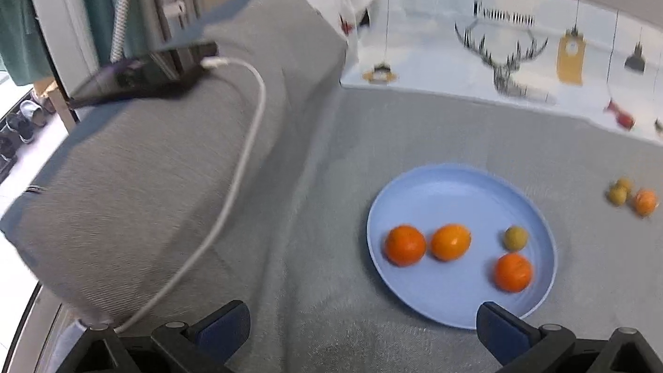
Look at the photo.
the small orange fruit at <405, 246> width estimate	0.04 m
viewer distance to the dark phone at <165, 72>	0.23 m
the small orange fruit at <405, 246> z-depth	0.31 m
